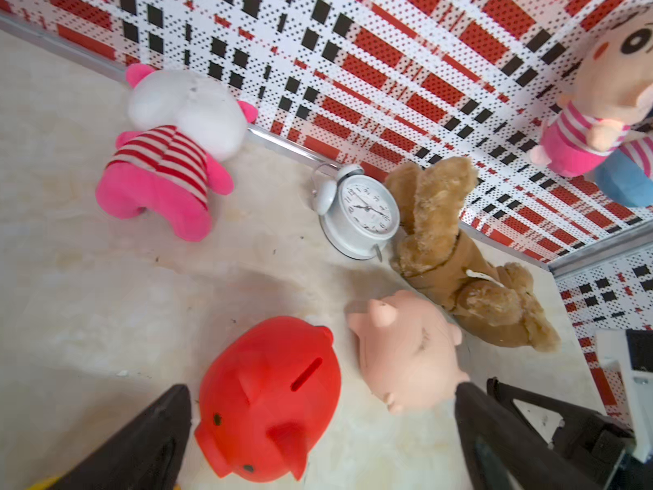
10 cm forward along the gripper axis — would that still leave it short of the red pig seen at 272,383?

no

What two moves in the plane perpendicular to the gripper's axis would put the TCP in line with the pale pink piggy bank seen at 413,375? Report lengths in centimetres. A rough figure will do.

right by 9, then down by 14

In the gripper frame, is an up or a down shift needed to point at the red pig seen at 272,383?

down

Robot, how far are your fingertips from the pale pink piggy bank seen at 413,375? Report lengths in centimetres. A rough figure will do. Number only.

21

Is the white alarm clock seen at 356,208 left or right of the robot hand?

right

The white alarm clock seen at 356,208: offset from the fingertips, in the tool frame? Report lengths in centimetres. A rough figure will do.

right by 5, then down by 5, then forward by 31

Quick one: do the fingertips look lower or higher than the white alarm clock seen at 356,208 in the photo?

lower

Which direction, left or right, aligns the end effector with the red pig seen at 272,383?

left

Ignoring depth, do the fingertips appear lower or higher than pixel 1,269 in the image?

lower

